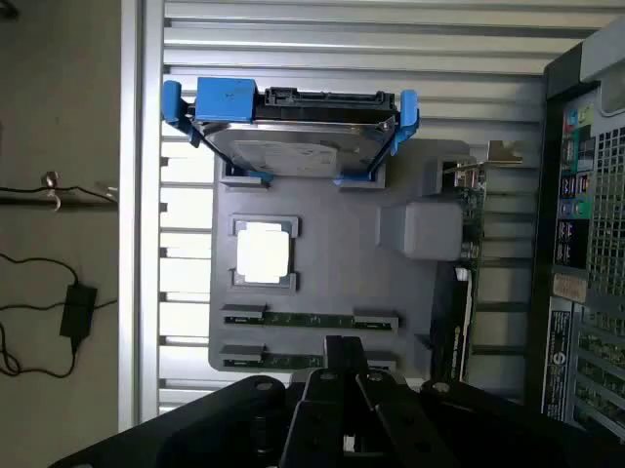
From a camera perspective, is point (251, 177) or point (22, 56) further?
point (22, 56)

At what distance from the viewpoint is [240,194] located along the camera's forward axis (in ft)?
1.080

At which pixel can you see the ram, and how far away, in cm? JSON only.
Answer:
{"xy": [278, 360], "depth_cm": 33.1}

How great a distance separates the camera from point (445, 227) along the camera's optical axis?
190 millimetres

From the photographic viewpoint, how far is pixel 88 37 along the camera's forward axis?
1.197 metres

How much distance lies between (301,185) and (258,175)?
4.0 centimetres

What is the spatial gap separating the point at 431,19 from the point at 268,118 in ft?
0.771

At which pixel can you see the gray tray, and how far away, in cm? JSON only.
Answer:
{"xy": [332, 273], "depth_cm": 32.9}

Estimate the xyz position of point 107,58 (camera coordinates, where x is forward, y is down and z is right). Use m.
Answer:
(1.195, -0.565, -0.640)

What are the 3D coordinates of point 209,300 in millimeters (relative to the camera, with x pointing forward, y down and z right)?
(343, 56, -91)

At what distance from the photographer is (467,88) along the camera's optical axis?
0.329 meters

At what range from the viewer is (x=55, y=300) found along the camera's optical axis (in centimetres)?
120.2

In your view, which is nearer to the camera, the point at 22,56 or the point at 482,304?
the point at 482,304

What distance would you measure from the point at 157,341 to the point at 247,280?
0.349 ft

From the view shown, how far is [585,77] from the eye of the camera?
0.871ft

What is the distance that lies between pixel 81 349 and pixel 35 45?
977 mm

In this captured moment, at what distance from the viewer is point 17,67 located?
1210mm

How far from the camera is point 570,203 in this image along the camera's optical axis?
0.296 metres

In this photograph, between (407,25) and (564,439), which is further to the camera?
(407,25)
